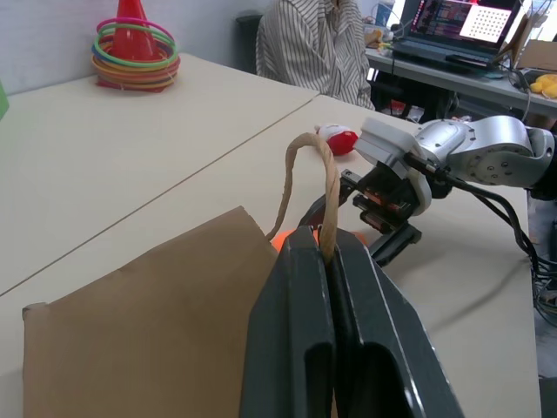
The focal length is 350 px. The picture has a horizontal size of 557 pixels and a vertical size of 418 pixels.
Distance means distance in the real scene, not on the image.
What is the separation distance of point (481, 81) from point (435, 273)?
37.53 inches

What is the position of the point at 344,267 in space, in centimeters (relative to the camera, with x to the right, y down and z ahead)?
(1.4, 1.2, 7.0)

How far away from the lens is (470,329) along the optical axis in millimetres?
315

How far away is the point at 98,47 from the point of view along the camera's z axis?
0.656 meters

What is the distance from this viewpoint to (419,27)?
121.8cm

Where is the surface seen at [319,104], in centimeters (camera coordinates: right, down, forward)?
(9.1, -22.7, 73.7)

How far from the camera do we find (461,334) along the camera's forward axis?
0.309m

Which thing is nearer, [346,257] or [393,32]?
[346,257]

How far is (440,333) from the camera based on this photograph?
1.007 feet

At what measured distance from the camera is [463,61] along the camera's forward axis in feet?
3.554

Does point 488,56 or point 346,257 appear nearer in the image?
point 346,257

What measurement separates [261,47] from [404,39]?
1.718 feet

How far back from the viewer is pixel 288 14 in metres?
0.994

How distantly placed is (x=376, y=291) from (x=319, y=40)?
3.567 feet

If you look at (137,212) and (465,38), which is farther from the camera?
(465,38)

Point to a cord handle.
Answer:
[309, 188]

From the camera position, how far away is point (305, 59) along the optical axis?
1032mm
